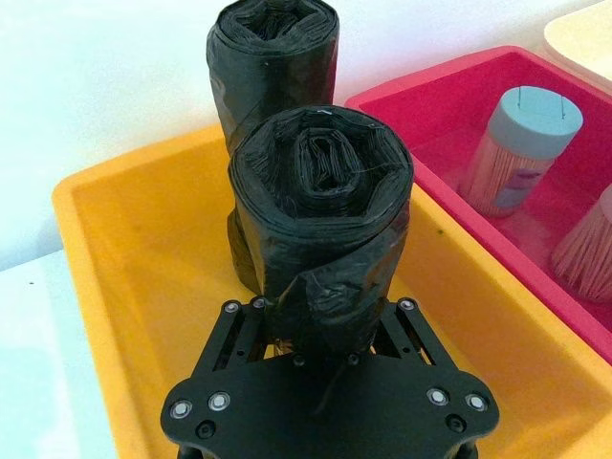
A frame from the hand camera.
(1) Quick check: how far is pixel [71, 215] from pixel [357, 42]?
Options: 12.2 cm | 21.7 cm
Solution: 21.7 cm
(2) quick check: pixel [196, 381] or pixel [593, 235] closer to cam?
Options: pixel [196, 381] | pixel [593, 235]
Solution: pixel [196, 381]
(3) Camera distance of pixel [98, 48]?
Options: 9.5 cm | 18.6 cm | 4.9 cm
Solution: 18.6 cm
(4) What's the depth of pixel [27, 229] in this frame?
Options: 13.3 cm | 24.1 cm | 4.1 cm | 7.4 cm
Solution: 24.1 cm
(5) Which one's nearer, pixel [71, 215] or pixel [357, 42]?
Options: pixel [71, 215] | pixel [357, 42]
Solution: pixel [71, 215]
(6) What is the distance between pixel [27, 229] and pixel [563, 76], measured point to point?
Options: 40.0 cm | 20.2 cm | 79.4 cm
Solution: 40.0 cm
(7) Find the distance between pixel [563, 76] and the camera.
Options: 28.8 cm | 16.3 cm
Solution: 28.8 cm
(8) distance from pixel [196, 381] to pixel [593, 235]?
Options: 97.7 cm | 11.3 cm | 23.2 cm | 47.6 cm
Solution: 23.2 cm
